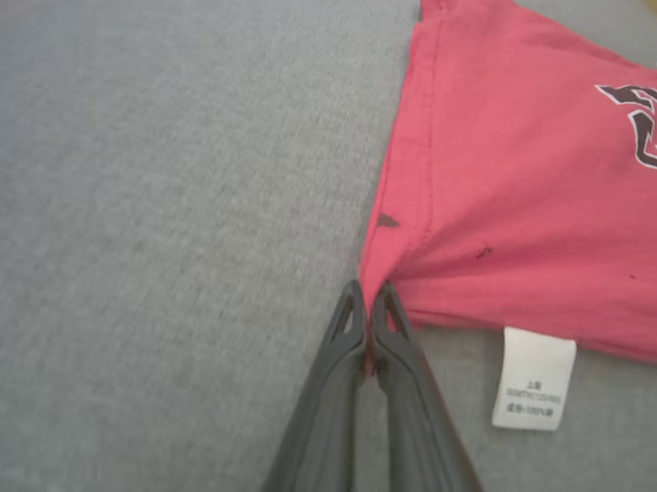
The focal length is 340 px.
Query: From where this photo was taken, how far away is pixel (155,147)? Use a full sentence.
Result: From the viewpoint of this photo, pixel (155,147) is 13.4 centimeters away.
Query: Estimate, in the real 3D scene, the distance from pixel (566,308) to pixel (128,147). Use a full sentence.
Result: The estimated distance from pixel (128,147) to pixel (566,308) is 17.3 centimeters.
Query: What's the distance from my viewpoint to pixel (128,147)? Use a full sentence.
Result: The depth of pixel (128,147) is 13.3 centimeters.
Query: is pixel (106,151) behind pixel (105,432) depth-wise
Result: yes
